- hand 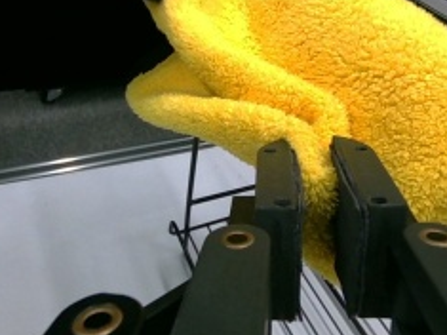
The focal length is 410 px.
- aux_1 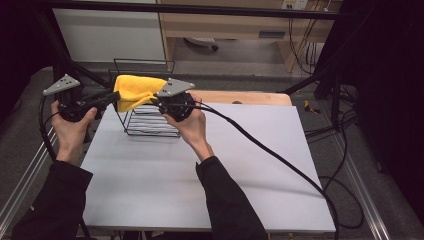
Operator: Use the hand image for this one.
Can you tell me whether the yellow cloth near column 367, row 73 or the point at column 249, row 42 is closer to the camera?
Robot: yellow cloth near column 367, row 73
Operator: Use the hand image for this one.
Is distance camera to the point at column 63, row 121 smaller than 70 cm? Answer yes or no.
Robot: no
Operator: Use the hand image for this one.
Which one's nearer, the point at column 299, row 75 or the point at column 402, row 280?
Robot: point at column 402, row 280
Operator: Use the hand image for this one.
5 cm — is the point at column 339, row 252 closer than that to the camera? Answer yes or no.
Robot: no
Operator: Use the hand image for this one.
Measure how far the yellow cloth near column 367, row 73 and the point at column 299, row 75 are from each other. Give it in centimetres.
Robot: 2.3
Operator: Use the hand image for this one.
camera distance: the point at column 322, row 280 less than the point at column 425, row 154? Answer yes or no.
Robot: no
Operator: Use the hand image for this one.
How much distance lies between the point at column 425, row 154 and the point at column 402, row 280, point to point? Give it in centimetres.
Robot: 3.6
